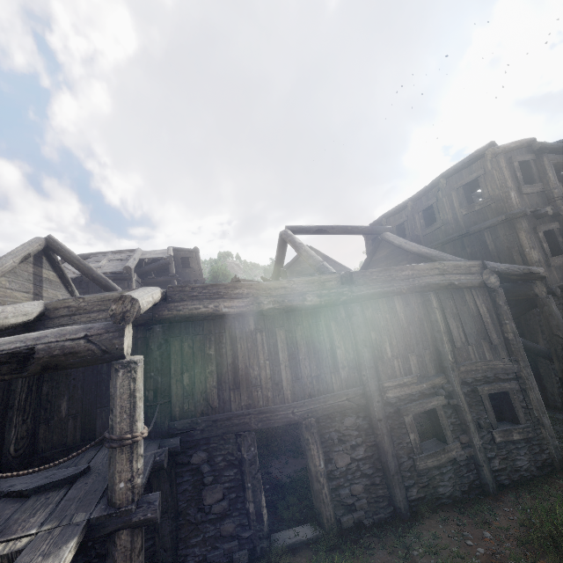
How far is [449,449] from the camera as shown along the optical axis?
22.8 feet

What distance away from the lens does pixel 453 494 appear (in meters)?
6.76

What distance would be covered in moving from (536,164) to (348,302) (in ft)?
34.2

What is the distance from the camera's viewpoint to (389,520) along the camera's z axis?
6262mm

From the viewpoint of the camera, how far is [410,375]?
729 cm

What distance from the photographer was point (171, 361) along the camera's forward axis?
6.04m

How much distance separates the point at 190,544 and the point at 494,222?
13388 millimetres

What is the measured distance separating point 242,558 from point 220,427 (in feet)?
7.84

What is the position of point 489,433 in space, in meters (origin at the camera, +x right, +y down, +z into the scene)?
(5.45, 3.98, 7.38)

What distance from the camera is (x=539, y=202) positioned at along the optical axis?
35.1 feet

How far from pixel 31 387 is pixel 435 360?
916cm

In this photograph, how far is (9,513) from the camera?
12.0ft

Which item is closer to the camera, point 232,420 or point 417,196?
point 232,420

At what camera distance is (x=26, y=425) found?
204 inches

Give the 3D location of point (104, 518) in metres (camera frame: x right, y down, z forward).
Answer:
(-2.14, 2.86, 3.39)

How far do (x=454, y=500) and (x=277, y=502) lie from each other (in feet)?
14.0

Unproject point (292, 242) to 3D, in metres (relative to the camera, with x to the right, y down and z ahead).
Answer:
(0.43, -1.53, 10.98)

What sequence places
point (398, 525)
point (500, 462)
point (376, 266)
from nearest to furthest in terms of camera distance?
point (398, 525) < point (500, 462) < point (376, 266)

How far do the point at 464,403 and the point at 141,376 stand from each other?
304 inches

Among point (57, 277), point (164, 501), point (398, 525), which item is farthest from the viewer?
point (57, 277)

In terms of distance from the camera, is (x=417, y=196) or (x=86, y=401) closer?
(x=86, y=401)

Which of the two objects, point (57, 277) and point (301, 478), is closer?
point (301, 478)

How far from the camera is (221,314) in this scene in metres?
6.47
